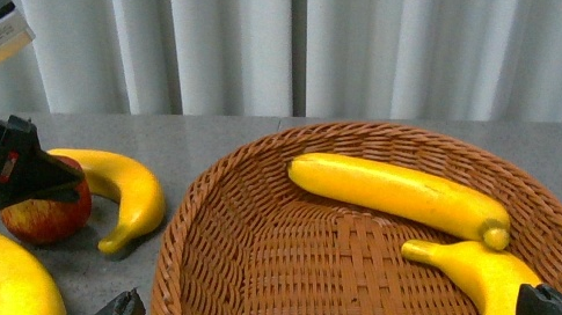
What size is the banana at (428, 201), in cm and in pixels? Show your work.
Physical span: about 17.7 cm
Edge pixels: (293, 159), (509, 226)
Apparent span = sqrt((509 - 293)^2 + (226 - 159)^2) = 226 px
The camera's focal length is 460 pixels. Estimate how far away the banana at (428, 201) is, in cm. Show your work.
Distance = focal length * physical span / apparent span = 460 * 17.7 / 226 = 36.0 cm
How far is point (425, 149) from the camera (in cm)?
40.9
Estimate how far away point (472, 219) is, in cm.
33.2
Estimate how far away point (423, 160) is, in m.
0.41
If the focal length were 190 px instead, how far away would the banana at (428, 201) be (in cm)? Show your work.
Distance = focal length * physical span / apparent span = 190 * 17.7 / 226 = 14.9 cm
